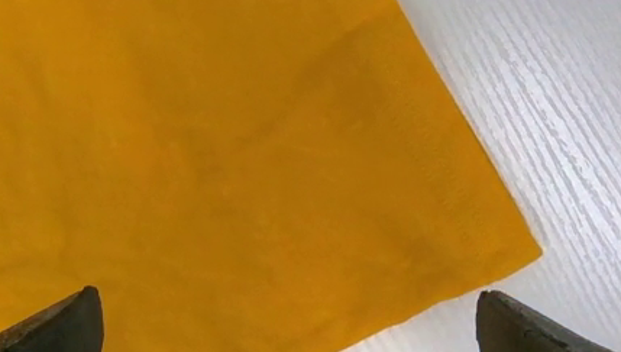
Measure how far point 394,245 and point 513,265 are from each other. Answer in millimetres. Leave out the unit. 43
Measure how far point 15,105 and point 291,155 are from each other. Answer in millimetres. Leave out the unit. 110
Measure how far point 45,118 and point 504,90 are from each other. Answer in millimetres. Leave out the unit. 170
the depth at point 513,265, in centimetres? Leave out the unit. 22.2
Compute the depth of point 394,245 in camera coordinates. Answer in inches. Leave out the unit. 8.9
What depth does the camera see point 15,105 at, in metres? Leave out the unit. 0.242
